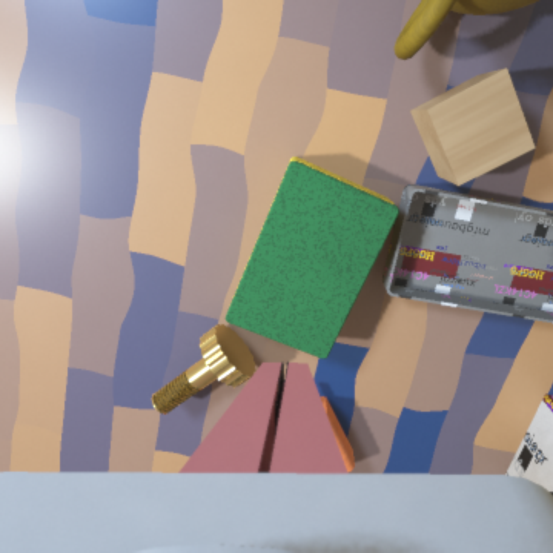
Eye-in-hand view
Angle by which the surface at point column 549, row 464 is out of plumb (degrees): 0°
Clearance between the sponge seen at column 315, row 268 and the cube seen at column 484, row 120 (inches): 1.2 in
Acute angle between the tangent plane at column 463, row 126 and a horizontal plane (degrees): 0°
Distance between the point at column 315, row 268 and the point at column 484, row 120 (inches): 4.5 in
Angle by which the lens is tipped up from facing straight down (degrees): 18°
